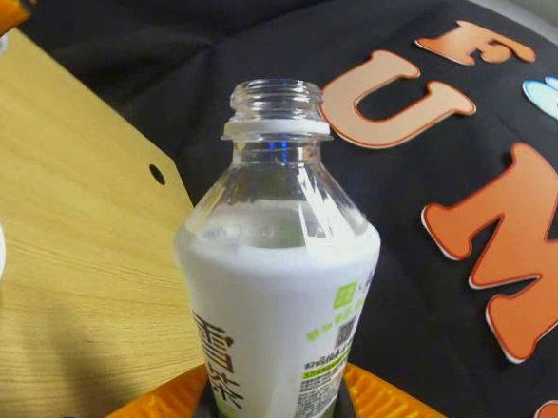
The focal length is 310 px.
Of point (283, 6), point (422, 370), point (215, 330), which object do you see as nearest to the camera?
point (215, 330)

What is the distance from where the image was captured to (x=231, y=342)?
0.259 ft

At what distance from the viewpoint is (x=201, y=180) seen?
2.177 ft

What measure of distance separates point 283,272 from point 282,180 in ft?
0.097

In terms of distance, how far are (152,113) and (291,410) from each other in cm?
77.7

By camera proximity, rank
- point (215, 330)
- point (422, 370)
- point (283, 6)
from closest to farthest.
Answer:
1. point (215, 330)
2. point (422, 370)
3. point (283, 6)

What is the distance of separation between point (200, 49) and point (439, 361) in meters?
0.911

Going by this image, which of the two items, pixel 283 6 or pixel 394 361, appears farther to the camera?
pixel 283 6

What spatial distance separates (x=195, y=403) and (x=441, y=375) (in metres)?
0.471

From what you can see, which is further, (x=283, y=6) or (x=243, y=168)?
(x=283, y=6)

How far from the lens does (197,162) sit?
0.670 metres

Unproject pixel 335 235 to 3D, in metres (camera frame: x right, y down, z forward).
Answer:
(0.014, 0.008, 0.077)

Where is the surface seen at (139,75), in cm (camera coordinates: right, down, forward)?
(-36.3, -40.8, 67.3)

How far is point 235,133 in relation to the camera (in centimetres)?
8.6

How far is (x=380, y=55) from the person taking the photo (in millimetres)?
578

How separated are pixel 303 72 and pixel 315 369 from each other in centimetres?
66.7

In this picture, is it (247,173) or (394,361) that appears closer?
(247,173)

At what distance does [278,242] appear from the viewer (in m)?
0.074

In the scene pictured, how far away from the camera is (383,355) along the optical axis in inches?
17.00

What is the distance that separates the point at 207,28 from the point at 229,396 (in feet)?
2.756

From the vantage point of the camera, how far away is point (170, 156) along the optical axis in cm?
69.4

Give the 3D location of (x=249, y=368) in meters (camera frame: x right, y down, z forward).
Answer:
(-0.009, 0.054, 0.080)

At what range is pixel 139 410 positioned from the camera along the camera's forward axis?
8.1 cm
